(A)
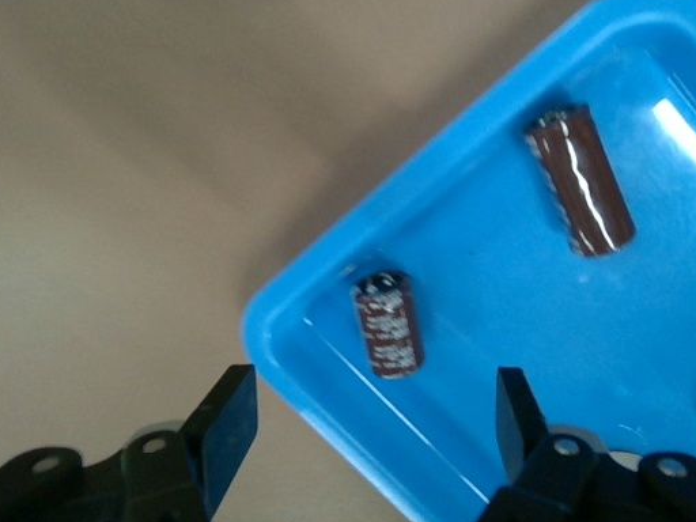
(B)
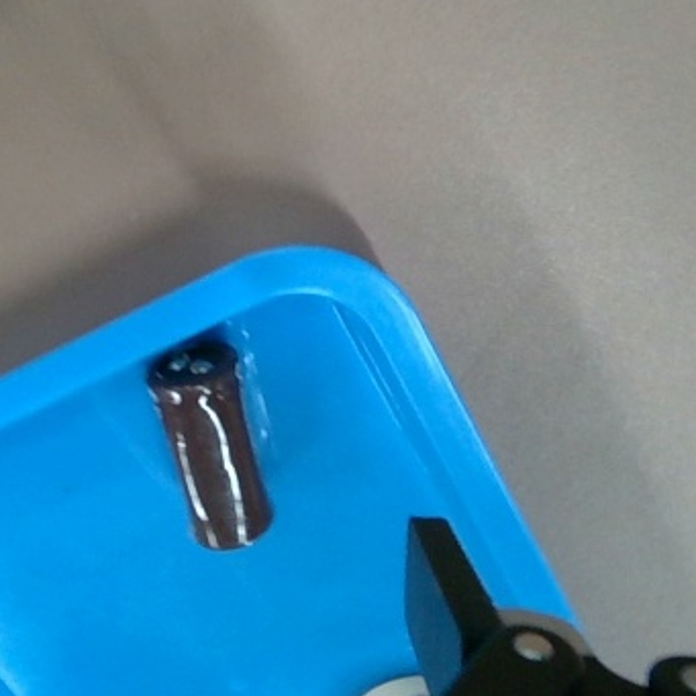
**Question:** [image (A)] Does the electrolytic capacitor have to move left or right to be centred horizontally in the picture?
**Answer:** Left.

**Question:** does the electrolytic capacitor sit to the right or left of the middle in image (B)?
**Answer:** Left.

